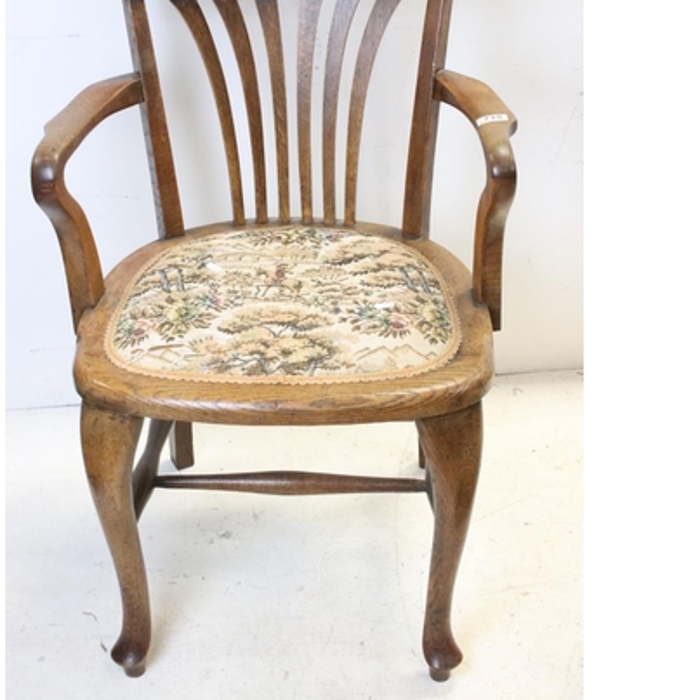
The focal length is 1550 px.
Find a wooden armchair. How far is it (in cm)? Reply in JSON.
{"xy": [297, 261], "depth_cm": 195.9}
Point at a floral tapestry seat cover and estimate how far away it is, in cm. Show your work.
Location: (283, 310)
Opposite edges: (113, 316), (450, 306)
Apparent size = sqrt((450 - 113)**2 + (316 - 306)**2) = 337 px
Actual size ~ 39.7 cm
Depth = focal length * actual size / apparent size = 1550 * 39.7 / 337 = 182.6 cm
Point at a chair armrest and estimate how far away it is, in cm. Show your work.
Location: (497, 178)
Opposite edges: (476, 80), (497, 327)
Apparent size = sqrt((497 - 476)**2 + (327 - 80)**2) = 248 px
Actual size ~ 29.1 cm
Depth = focal length * actual size / apparent size = 1550 * 29.1 / 248 = 181.9 cm
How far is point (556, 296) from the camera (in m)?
2.527
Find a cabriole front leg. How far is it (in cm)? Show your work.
Location: (449, 521)
Opposite edges: (438, 678), (455, 414)
Apparent size = sqrt((455 - 438)**2 + (678 - 414)**2) = 265 px
Actual size ~ 30.5 cm
Depth = focal length * actual size / apparent size = 1550 * 30.5 / 265 = 178.4 cm
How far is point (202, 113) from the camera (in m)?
2.319
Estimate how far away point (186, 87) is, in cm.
230.1
